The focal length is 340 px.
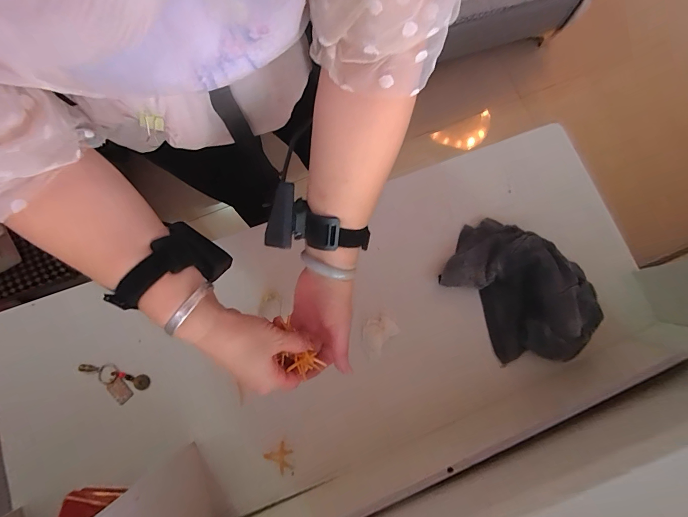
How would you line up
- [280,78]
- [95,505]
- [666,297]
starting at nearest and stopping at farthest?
[280,78]
[95,505]
[666,297]

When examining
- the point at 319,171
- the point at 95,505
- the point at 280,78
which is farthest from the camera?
the point at 95,505

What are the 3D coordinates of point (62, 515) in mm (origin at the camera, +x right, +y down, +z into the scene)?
(-377, 343, 457)

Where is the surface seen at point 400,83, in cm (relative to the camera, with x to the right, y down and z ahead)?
(4.5, -13.7, 26.8)

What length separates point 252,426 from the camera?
0.566 metres

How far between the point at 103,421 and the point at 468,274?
583 millimetres

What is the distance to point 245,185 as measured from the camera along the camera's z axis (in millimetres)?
710

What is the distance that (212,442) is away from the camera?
52.2 centimetres

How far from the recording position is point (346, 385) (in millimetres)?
621

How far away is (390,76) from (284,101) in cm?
21.5

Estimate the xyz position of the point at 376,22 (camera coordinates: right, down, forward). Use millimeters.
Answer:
(21, -156, 227)

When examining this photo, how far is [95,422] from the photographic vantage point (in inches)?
19.86

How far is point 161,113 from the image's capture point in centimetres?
37.2

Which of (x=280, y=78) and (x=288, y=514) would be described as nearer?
(x=280, y=78)

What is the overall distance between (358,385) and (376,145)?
46.2 cm

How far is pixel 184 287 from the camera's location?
308 millimetres

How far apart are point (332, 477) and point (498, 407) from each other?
0.951 ft

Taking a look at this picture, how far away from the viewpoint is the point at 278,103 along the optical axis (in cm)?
43.0

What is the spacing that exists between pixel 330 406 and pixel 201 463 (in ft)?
0.712

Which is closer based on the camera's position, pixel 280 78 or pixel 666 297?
pixel 280 78

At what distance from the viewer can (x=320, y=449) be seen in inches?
22.86

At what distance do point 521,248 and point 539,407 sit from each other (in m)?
0.230

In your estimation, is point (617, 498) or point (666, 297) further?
point (617, 498)
